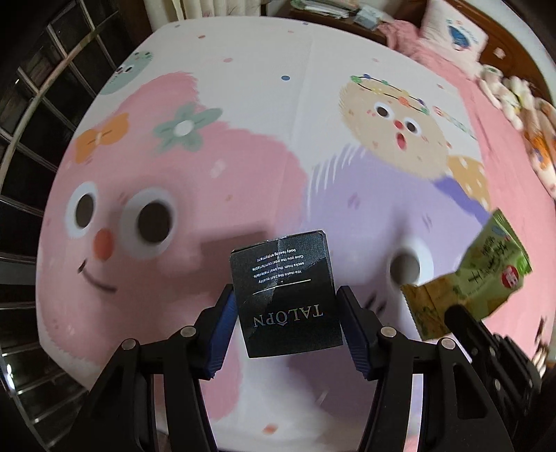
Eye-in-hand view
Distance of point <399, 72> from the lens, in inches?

Somewhere near 10.9 in.

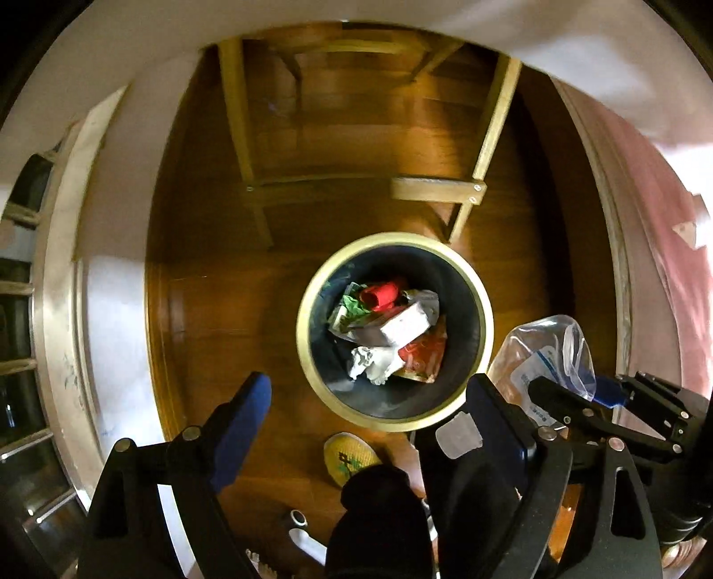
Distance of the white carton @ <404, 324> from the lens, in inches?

Somewhere near 15.1 in.

